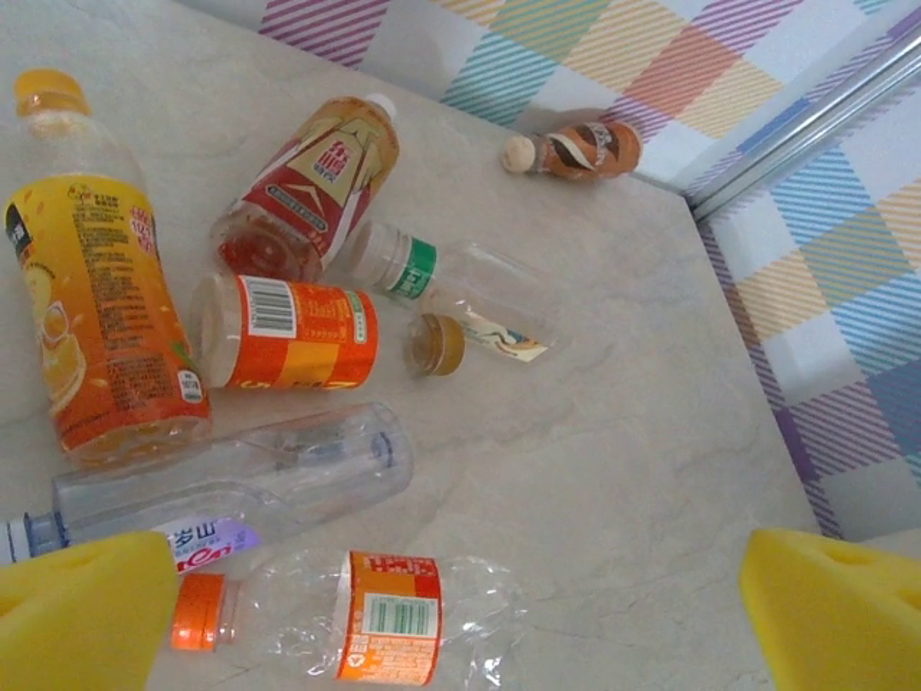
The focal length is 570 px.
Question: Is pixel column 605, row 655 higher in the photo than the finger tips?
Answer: no

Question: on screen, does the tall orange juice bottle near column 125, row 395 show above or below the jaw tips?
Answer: above

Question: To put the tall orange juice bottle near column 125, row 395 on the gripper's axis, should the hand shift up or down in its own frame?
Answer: down

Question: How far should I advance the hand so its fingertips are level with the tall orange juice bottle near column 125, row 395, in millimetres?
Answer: 126 millimetres

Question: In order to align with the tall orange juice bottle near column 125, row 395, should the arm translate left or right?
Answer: left

